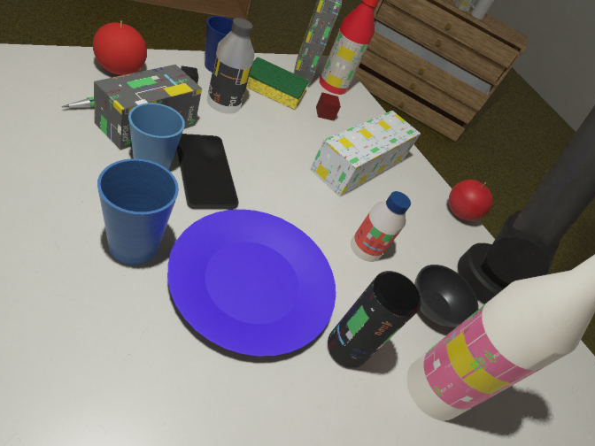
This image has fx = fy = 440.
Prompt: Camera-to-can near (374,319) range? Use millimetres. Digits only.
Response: 440

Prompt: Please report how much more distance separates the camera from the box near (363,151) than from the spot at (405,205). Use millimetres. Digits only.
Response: 123

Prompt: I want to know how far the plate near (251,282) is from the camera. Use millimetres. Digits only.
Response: 546

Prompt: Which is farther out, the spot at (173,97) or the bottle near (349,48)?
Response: bottle near (349,48)

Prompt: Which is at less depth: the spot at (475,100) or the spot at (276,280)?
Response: spot at (276,280)

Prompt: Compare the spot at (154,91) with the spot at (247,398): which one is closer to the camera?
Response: spot at (247,398)

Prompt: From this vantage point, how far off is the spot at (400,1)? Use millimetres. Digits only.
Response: 2199

